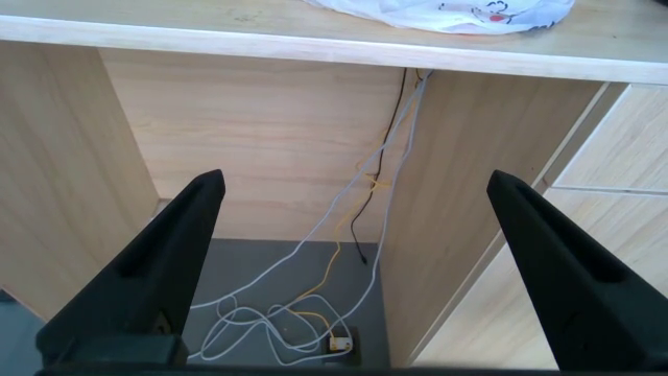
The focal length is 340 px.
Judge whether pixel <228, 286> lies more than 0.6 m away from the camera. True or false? True.
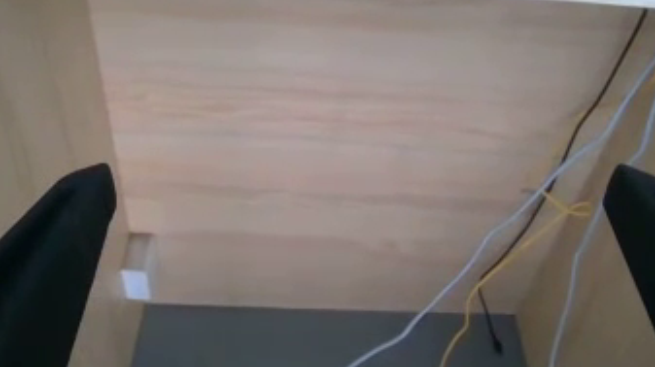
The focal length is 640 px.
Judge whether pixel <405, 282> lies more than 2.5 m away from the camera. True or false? False.
